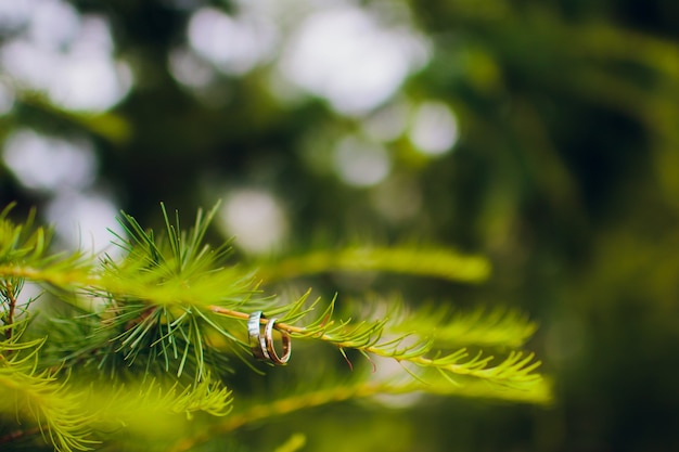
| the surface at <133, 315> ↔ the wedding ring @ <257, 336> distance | 0.064 m |
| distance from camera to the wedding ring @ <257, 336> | 0.307 m |
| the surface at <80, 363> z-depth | 0.363 m |
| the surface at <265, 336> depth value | 0.307 m |
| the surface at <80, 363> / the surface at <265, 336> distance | 0.117 m |
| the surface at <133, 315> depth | 0.330 m |
